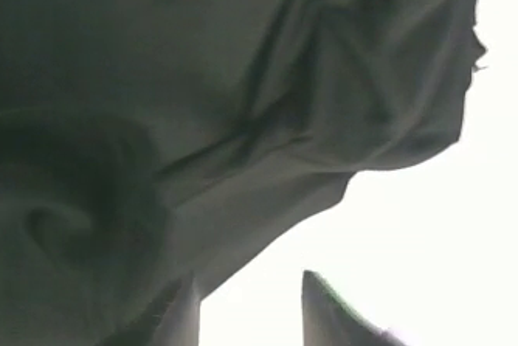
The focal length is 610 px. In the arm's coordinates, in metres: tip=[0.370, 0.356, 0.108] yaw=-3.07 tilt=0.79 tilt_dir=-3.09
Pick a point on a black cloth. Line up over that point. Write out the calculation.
Black cloth: pixel (98, 121)
Spot straight below the gripper: (57, 122)
Error right in the image ≈ 0.013 m
Error up in the image ≈ -0.008 m
Image right, in the arm's axes = (cos(yaw), sin(yaw)) = (cos(-3.07), sin(-3.07)) = (-0.997, -0.072)
Image up, in the arm's axes = (-sin(yaw), cos(yaw)) = (0.072, -0.997)
Move = error right · image right + error up · image up = 0.013 · (-0.997, -0.072) + (-0.008) · (0.072, -0.997) = (-0.014, 0.007) m
Goal = tip + move = (0.370, 0.356) + (-0.014, 0.007) = (0.356, 0.363) m
Length of the move = √((-0.014)² + 0.007²) = 0.016 m
Lined up before the move (within 0.02 m)? 0.016 < 0.02, so yes
